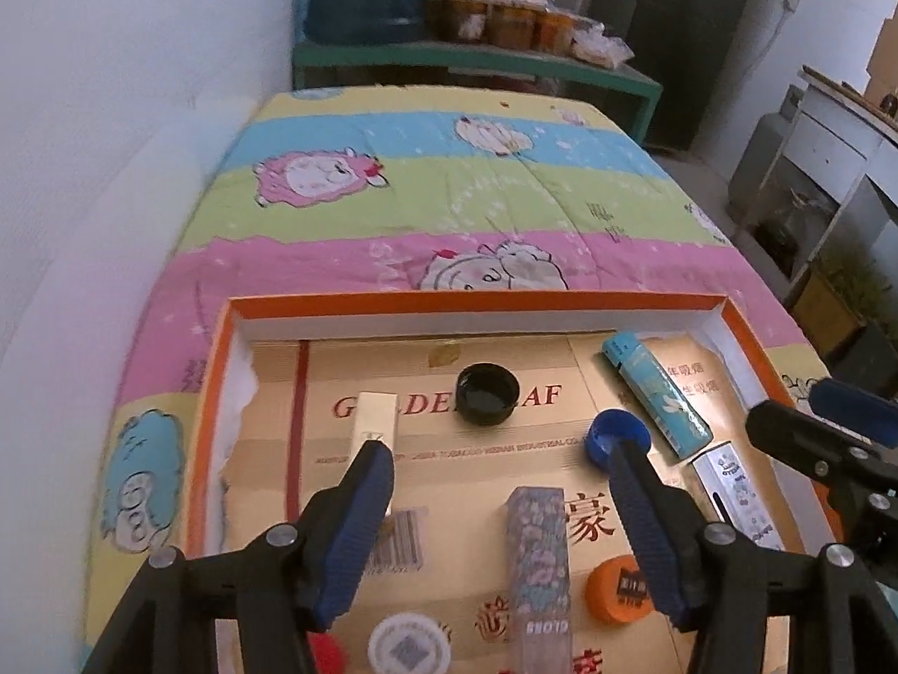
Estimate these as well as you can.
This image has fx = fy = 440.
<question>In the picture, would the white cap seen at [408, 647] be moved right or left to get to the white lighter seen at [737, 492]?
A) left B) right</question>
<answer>B</answer>
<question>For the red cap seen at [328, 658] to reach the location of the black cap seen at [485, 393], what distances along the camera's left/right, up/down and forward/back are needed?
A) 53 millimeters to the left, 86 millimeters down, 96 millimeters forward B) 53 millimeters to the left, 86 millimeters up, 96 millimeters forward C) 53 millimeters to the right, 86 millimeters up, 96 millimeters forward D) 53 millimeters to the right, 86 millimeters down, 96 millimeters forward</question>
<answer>C</answer>
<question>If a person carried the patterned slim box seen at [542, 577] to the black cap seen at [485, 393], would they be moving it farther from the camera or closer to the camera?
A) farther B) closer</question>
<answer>A</answer>
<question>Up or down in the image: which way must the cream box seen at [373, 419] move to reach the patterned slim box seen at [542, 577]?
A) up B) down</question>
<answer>B</answer>
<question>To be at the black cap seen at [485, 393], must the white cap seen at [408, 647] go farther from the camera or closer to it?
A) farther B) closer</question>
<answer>A</answer>
